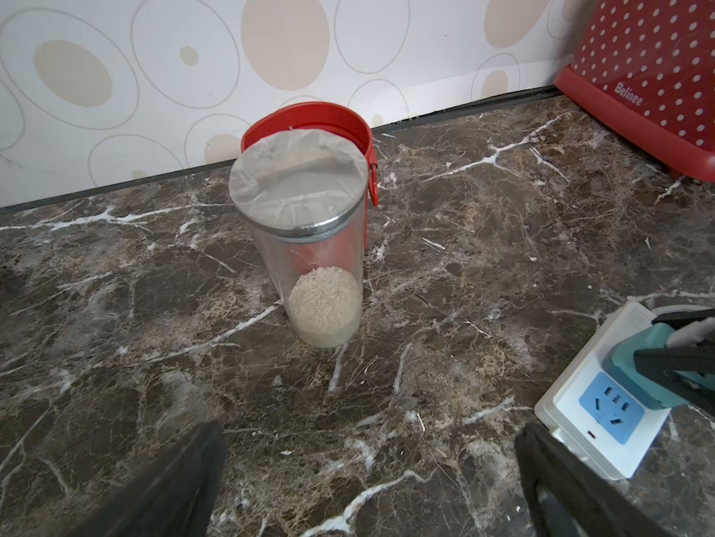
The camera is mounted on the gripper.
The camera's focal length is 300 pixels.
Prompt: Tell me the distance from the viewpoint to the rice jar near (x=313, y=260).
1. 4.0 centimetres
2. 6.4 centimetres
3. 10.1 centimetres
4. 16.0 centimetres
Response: 4

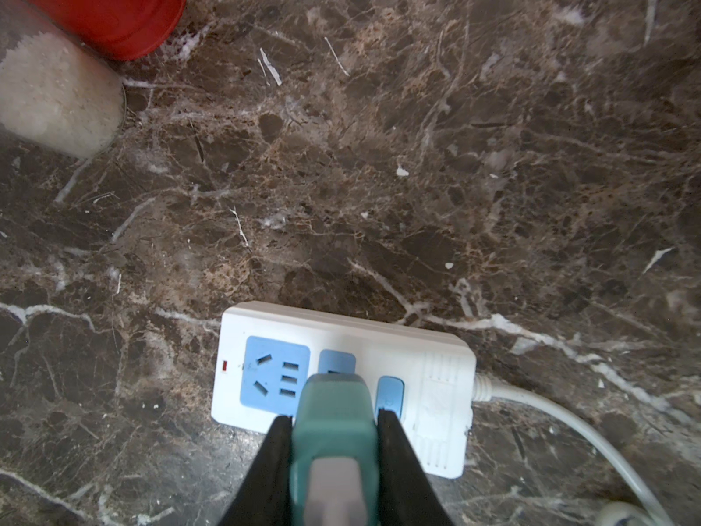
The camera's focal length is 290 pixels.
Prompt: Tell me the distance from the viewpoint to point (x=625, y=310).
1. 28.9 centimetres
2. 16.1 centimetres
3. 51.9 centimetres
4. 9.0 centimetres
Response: 2

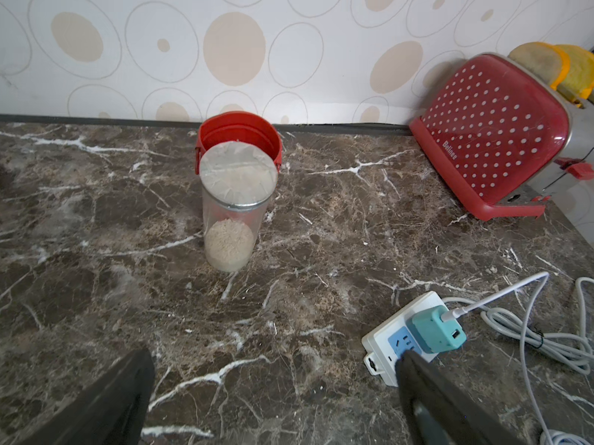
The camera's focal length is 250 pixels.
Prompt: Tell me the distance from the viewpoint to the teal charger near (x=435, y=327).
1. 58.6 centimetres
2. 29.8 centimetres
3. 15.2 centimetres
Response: 2

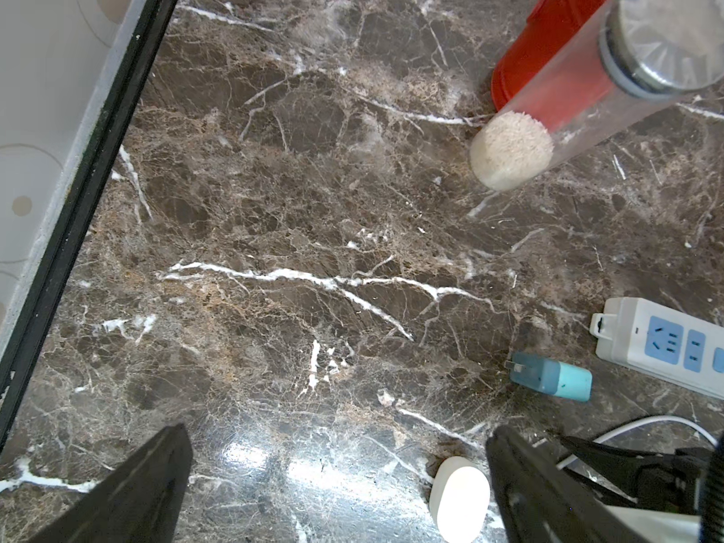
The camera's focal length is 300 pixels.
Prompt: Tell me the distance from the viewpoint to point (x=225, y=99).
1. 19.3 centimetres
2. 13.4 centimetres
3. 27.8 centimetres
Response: 3

